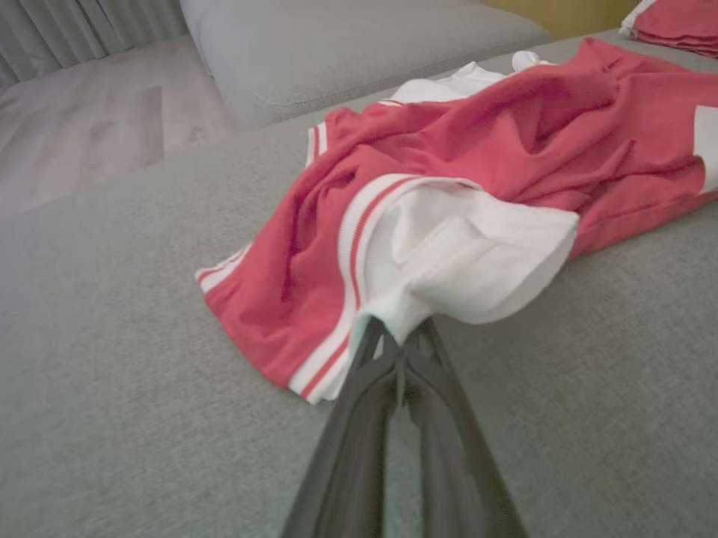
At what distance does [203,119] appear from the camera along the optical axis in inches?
60.17

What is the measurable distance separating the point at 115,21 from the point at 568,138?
3.581 meters

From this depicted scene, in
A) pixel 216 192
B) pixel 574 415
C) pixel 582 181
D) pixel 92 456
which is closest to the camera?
pixel 574 415

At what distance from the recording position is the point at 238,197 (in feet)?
0.890

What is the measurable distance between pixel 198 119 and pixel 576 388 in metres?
1.703

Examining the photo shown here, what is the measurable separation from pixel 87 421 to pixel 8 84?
12.254 ft

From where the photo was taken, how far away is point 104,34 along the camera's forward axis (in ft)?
9.104

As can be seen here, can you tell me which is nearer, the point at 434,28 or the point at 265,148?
the point at 265,148

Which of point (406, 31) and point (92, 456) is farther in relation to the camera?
point (406, 31)

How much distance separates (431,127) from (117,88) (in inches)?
96.81

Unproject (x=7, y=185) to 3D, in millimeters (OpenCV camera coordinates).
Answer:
(-1270, -301, 1411)

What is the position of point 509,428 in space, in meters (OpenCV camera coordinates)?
(0.057, 0.060, 0.129)

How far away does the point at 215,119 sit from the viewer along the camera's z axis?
151.1cm

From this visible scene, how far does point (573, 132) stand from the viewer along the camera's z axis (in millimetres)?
189

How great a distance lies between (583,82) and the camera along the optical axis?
19.5 centimetres

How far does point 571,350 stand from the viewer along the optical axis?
14.5 cm

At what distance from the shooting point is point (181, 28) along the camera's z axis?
9.494ft

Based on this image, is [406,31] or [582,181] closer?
[582,181]

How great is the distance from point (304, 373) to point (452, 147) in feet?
0.482

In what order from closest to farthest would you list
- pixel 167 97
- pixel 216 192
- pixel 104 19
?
pixel 216 192
pixel 167 97
pixel 104 19

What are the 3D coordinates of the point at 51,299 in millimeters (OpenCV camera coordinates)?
(-184, 18, 233)

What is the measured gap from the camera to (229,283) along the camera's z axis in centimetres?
18.3

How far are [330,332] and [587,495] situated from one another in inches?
4.48
